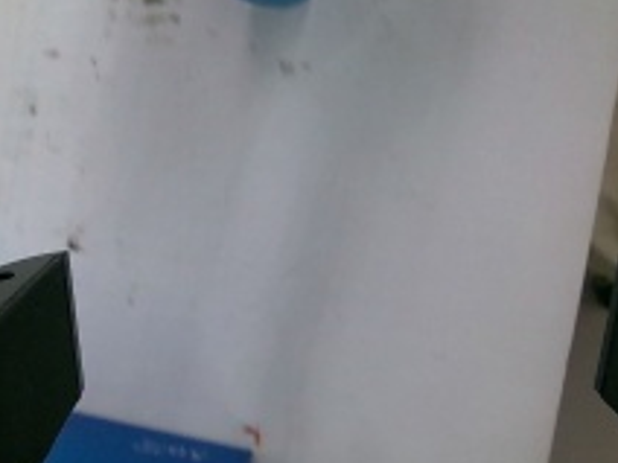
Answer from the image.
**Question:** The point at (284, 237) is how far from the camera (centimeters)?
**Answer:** The depth of the point at (284, 237) is 32.3 centimeters.

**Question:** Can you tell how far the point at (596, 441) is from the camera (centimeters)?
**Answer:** From the viewpoint of this photo, the point at (596, 441) is 92.9 centimeters away.

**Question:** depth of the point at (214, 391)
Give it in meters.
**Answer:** The depth of the point at (214, 391) is 0.319 meters.

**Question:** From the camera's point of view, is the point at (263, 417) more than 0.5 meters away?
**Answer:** Nope

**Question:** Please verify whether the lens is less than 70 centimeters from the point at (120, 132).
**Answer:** Yep

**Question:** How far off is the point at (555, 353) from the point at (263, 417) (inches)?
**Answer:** The distance of the point at (263, 417) from the point at (555, 353) is about 5.8 inches.

